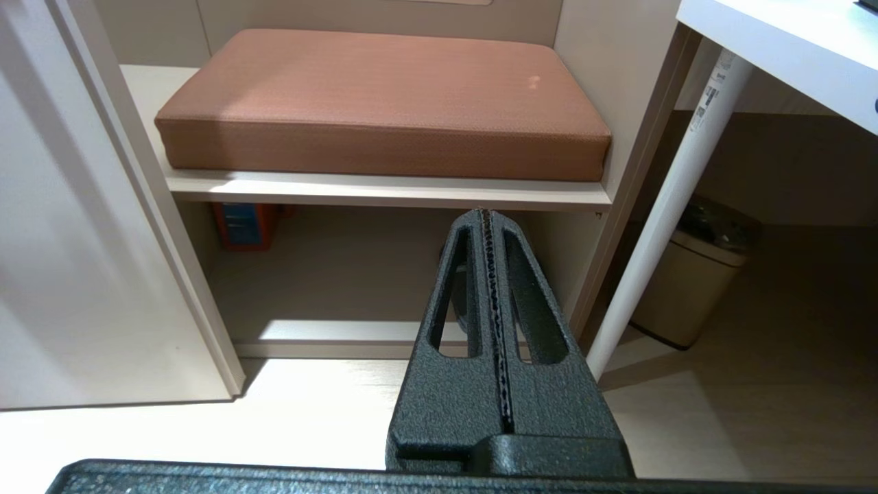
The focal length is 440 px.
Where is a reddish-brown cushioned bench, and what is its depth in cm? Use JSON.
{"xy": [385, 103], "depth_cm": 68.9}
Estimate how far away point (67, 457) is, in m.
0.747
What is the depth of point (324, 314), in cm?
95.2
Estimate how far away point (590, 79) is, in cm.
77.7
